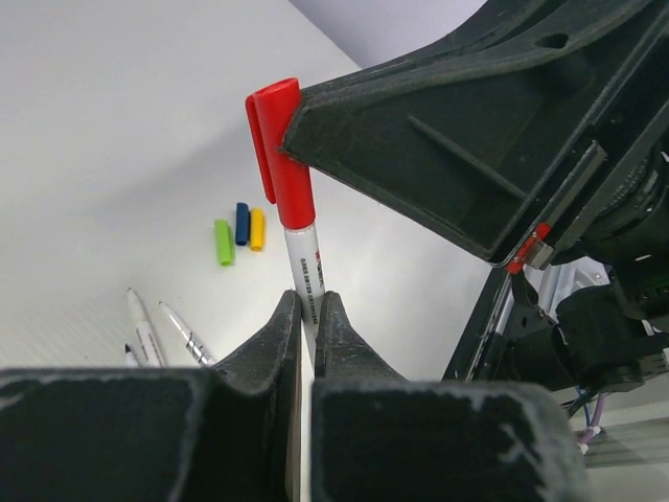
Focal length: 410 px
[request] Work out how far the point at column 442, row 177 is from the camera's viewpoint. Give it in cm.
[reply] around 12.3 centimetres
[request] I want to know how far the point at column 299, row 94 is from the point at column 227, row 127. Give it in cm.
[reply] around 36.0 centimetres
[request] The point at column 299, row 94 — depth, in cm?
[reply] around 10.3 centimetres
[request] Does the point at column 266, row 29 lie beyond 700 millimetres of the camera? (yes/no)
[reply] no
